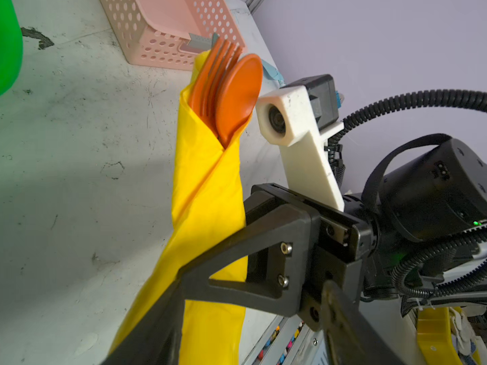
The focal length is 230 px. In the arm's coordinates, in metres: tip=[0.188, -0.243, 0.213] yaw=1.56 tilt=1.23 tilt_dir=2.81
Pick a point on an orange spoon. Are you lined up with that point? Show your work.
Orange spoon: at (238, 95)
Spot straight below the gripper: (112, 324)
Offset right in the image ≈ -0.027 m (measured in the arm's xy plane; from this camera angle, the point appears right of the landing spot)
Offset up in the image ≈ 0.083 m
Image right, in the arm's axes = (cos(yaw), sin(yaw)) = (cos(1.56), sin(1.56)) = (0.011, 1.000)
Image up, in the arm's axes = (-sin(yaw), cos(yaw)) = (-1.000, 0.011)
Move = offset right × image right + offset up × image up = -0.027 × (0.011, 1.000) + 0.083 × (-1.000, 0.011) = (-0.083, -0.026) m
Target = tip + move = (0.188, -0.243) + (-0.083, -0.026) = (0.105, -0.269) m
Distance to move = √((-0.083)² + (-0.026)²) = 0.087 m
Lined up (within 0.02 m)? 0.087 ≥ 0.02, so no
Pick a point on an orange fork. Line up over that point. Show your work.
Orange fork: at (215, 68)
Spot straight below the gripper: (112, 324)
Offset right in the image ≈ -0.043 m (measured in the arm's xy plane; from this camera angle, the point appears right of the landing spot)
Offset up in the image ≈ 0.086 m
Image right, in the arm's axes = (cos(yaw), sin(yaw)) = (cos(1.56), sin(1.56)) = (0.011, 1.000)
Image up, in the arm's axes = (-sin(yaw), cos(yaw)) = (-1.000, 0.011)
Move = offset right × image right + offset up × image up = -0.043 × (0.011, 1.000) + 0.086 × (-1.000, 0.011) = (-0.086, -0.042) m
Target = tip + move = (0.188, -0.243) + (-0.086, -0.042) = (0.102, -0.285) m
Distance to move = √((-0.086)² + (-0.042)²) = 0.096 m
Lined up already (within 0.02 m)? 0.096 ≥ 0.02, so no
